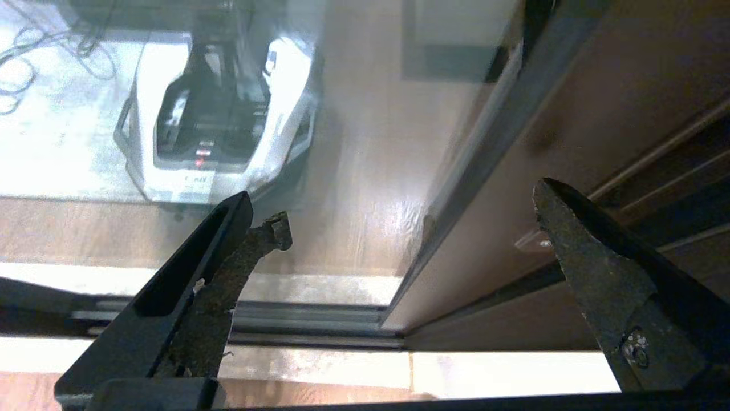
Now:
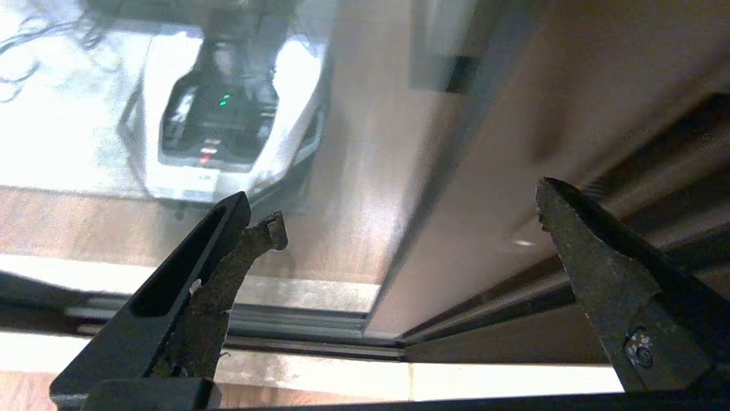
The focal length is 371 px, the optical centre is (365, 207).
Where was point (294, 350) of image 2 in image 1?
[297, 344]
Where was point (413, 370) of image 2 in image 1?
[413, 359]
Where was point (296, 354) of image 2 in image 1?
[298, 347]
